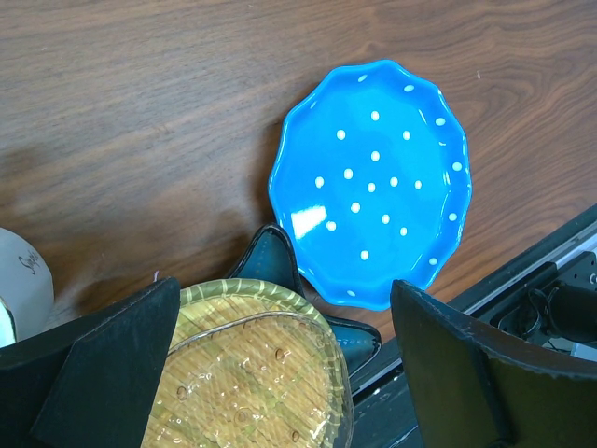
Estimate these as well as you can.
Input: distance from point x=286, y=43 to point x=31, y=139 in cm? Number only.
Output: 17.8
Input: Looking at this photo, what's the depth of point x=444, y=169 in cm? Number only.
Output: 33.3
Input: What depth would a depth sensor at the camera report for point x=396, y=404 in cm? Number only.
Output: 34.9
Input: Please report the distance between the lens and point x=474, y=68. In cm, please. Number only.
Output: 35.5
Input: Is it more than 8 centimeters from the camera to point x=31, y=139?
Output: yes
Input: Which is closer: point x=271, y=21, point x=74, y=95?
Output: point x=74, y=95
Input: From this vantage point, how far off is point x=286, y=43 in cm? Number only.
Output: 26.7
